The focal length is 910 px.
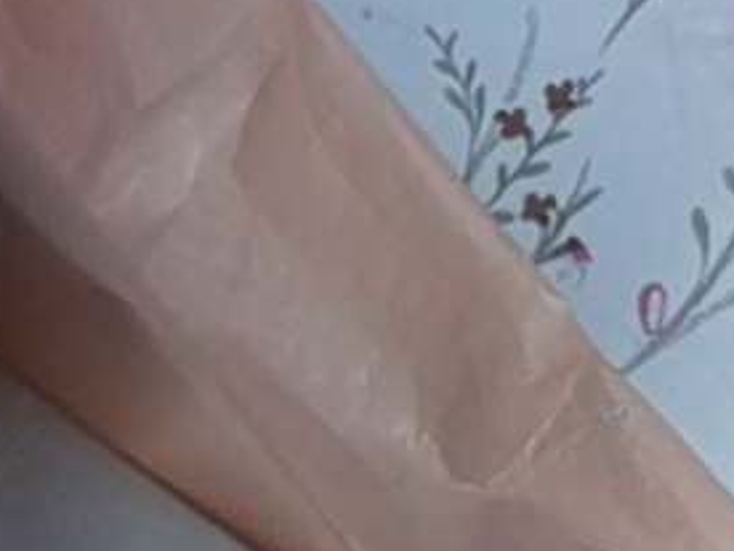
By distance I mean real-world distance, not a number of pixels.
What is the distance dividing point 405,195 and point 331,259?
1.1cm

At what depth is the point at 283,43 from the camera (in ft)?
0.32

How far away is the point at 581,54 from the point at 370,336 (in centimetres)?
4.0

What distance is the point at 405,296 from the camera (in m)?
0.10

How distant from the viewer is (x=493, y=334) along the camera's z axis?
9.7 cm

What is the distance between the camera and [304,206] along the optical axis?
0.10 metres

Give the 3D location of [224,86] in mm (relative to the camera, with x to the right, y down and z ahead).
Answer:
(-15, -20, 96)

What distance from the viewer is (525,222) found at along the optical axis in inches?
3.92

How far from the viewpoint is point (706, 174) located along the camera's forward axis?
100mm

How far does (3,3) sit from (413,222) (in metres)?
0.05

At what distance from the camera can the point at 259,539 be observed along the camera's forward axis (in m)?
0.09

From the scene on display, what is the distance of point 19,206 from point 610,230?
65mm

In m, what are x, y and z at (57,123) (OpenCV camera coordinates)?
(-0.034, -0.016, 0.095)

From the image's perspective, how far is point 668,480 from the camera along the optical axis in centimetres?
9.6

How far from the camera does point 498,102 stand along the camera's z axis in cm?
10.0

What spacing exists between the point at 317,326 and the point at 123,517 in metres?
0.03

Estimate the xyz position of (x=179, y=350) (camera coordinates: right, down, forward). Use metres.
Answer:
(-0.020, 0.008, 0.093)

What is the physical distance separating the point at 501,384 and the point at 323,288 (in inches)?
0.86
